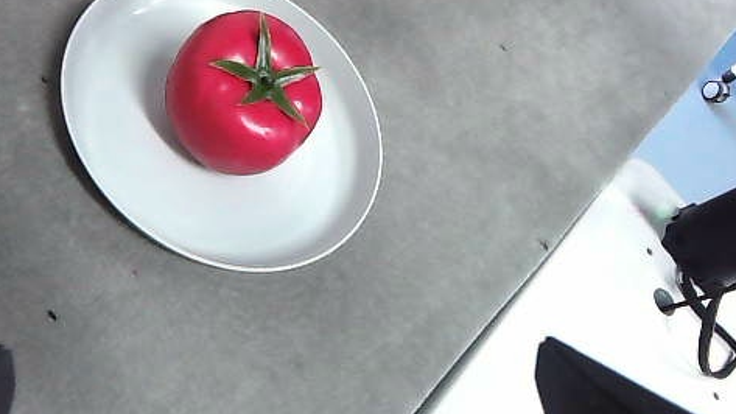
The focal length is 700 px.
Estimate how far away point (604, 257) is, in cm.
49.8
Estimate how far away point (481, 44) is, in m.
0.54
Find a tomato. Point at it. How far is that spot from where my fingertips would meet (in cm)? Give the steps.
Where the fingertips would meet: pixel (283, 360), depth ≈ 12.3 cm
Tomato: pixel (243, 92), depth ≈ 34.1 cm
Ahead = object depth - fingertip depth = 34.1 - 12.3 = 21.8 cm
Right of the fingertips ≈ -1.8 cm
Down from the fingertips ≈ -7.7 cm
Straight-line distance = √(ahead² + right² + down²) = √(21.8² + (-1.8)² + (-7.7)²) = 23.2 cm
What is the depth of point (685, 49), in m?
0.67
